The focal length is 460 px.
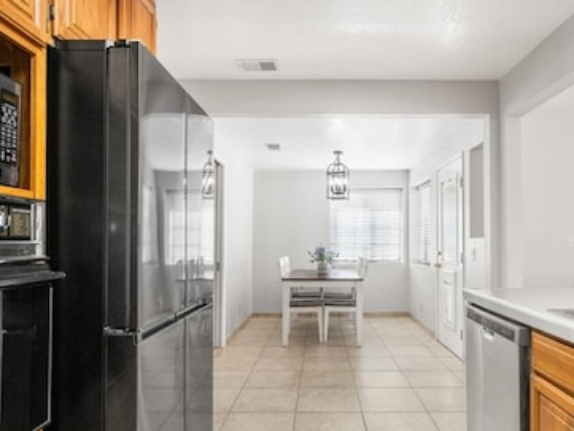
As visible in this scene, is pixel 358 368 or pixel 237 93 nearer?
pixel 237 93

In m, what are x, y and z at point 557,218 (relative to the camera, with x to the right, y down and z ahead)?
(2.22, 0.03, 3.61)

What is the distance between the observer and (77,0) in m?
1.68

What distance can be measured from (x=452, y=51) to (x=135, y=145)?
7.16 ft

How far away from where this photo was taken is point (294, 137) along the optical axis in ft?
17.1

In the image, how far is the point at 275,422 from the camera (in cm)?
294

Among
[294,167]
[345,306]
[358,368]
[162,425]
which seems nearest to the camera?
[162,425]

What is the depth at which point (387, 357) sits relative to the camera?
459cm

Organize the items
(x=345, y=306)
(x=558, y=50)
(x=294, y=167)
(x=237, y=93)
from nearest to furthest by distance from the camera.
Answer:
(x=558, y=50), (x=237, y=93), (x=345, y=306), (x=294, y=167)

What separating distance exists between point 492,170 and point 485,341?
1770 millimetres

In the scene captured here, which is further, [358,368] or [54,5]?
[358,368]

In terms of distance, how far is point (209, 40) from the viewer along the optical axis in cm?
284

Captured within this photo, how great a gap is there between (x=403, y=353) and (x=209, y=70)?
3.34 m

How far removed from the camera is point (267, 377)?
12.9 ft

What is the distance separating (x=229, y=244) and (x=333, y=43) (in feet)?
10.4

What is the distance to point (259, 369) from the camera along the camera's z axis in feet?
13.7

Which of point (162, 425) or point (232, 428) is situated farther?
point (232, 428)

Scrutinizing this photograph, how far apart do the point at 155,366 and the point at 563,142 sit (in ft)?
12.0

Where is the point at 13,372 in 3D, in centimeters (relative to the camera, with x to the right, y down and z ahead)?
(-71, 42, 126)

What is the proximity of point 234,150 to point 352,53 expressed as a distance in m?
3.06

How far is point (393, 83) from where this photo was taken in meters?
3.40

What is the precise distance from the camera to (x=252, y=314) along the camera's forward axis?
23.6 ft

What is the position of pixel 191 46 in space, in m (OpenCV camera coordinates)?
(-0.57, -1.03, 2.94)
